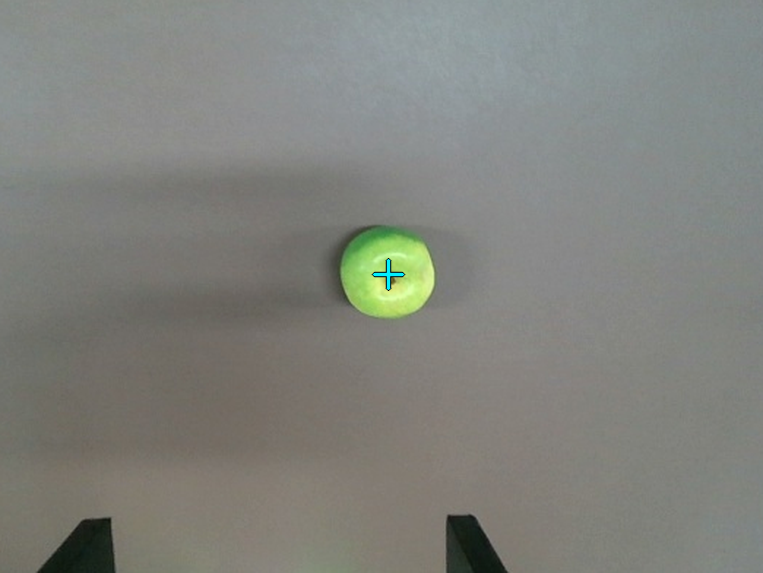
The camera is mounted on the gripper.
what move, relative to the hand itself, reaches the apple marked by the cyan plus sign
right 7.2 cm; up 6.3 cm; forward 31.6 cm
